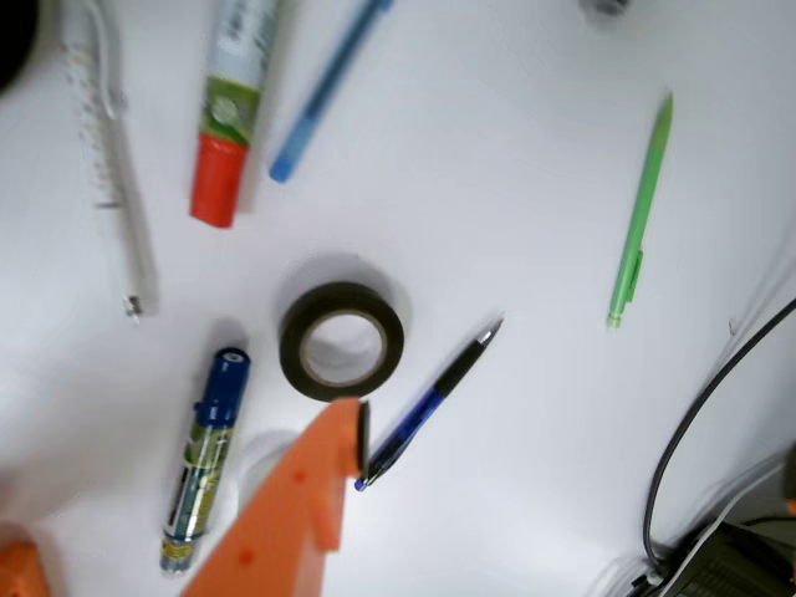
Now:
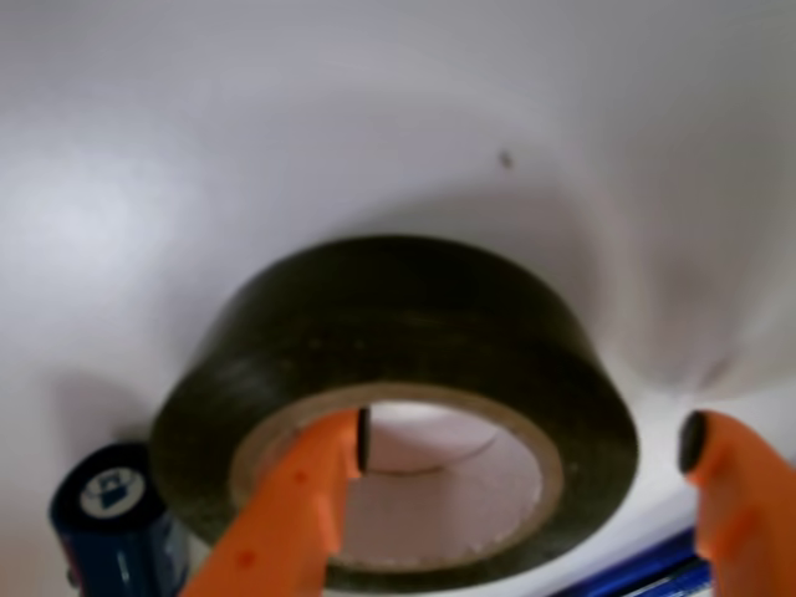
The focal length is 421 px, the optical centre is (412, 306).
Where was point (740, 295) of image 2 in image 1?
[415, 288]
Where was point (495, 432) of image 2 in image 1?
[358, 340]
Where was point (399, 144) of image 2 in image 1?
[332, 251]
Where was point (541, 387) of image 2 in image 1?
[367, 305]
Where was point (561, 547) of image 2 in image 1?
[381, 371]
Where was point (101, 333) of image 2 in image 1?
[241, 302]
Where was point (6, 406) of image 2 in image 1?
[190, 333]
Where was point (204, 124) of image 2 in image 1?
[290, 246]
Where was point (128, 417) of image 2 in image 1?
[236, 336]
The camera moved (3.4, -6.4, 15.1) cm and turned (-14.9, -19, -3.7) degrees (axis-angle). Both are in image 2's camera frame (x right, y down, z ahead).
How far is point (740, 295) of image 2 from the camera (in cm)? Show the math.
In image 1: (415, 288)
Lens distortion: small
Corrected for the turn = (415, 288) rotated by (14.9, 19, 3.7) degrees = (570, 174)
Disparity in x = 570 - 740 = -170 px
Pixels from centre = 570 - 412 = 158 px
Depth = (focal length * move right - pixels from centre * move ahead) / disparity = (421 * 3.4 - 158 * 15.1) / (-170) = (1431.4 - 2385.8) / (-170) = -954.4 / (-170) = 5.6 cm
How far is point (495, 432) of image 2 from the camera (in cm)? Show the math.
In image 1: (358, 340)
Lens distortion: small
Corrected for the turn = (358, 340) rotated by (14.9, 19, 3.7) degrees = (502, 229)
Disparity in y = 229 - 432 = -203 px
Pixels from centre = 229 - 306 = -77 px
Depth = (focal length * move down - pixels from centre * move ahead) / disparity = (421 * (-6.4) - (-77) * 15.1) / (-203) = (-2694.4 - (-1162.7)) / (-203) = -1531.7 / (-203) = 7.5 cm
